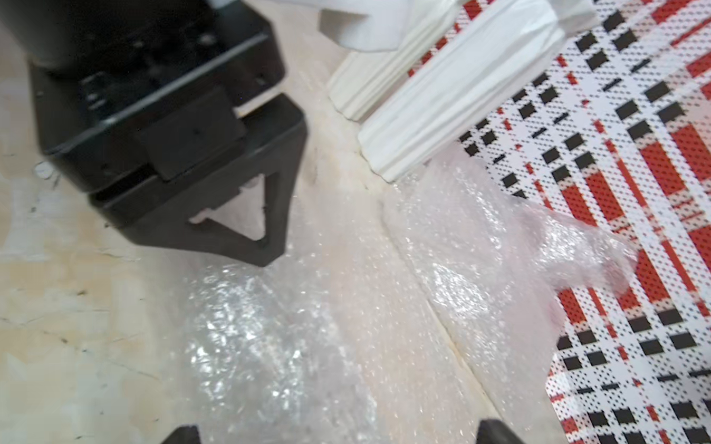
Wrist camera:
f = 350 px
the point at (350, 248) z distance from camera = 35.3 cm
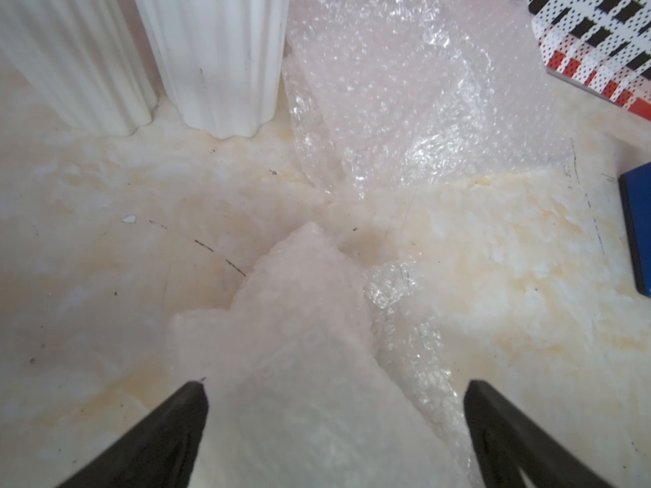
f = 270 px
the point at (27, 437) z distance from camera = 13.9 cm
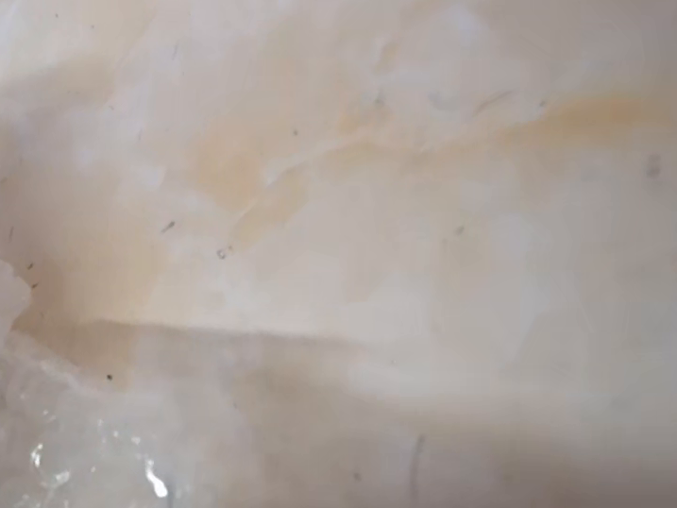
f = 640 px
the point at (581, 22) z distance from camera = 10.9 cm
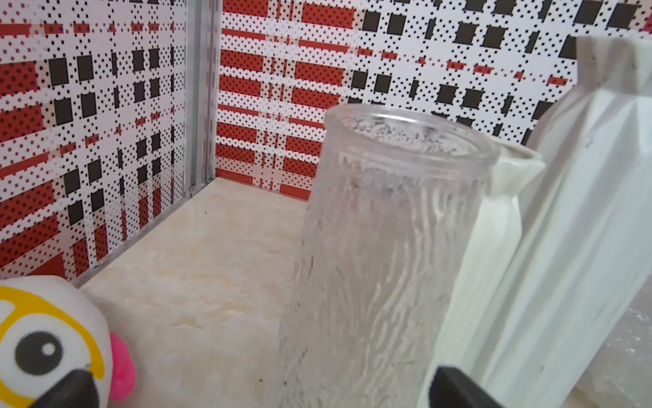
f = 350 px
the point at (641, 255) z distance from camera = 22.4 cm
